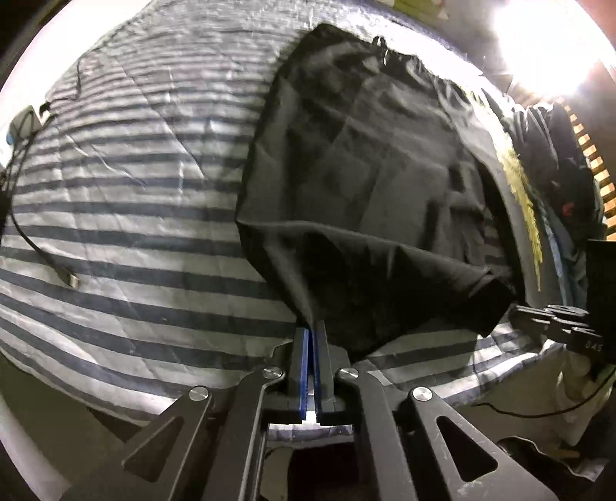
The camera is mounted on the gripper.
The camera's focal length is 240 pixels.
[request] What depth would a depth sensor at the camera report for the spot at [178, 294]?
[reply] Depth: 12.8 centimetres.
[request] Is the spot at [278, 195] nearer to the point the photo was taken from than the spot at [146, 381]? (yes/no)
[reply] No.
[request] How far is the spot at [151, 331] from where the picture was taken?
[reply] Its depth is about 11.8 centimetres.
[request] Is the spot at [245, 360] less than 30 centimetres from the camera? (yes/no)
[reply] Yes.
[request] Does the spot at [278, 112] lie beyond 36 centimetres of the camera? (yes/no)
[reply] No.
